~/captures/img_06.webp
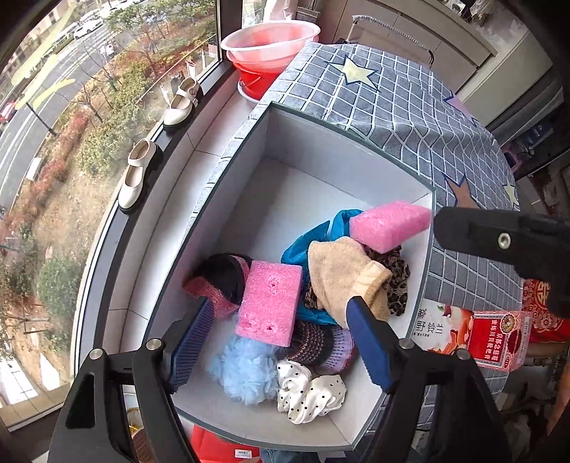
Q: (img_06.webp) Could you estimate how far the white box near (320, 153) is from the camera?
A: 0.228 m
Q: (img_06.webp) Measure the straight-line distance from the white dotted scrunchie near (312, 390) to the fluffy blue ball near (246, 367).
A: 0.064 m
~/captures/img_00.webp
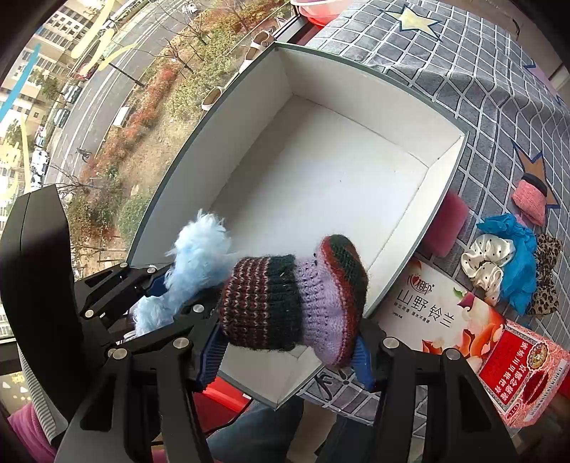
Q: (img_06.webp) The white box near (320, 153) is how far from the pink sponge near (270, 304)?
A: 0.168 m
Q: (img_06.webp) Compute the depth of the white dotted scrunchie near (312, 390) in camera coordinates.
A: 0.162 m
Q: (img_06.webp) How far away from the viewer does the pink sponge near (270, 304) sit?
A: 0.174 m
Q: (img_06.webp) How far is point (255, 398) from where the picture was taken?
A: 0.167 m
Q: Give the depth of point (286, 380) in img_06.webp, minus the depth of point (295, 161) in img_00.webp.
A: -0.068 m
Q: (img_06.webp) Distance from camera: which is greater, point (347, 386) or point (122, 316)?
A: point (122, 316)
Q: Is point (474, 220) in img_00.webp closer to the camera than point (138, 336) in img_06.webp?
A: yes
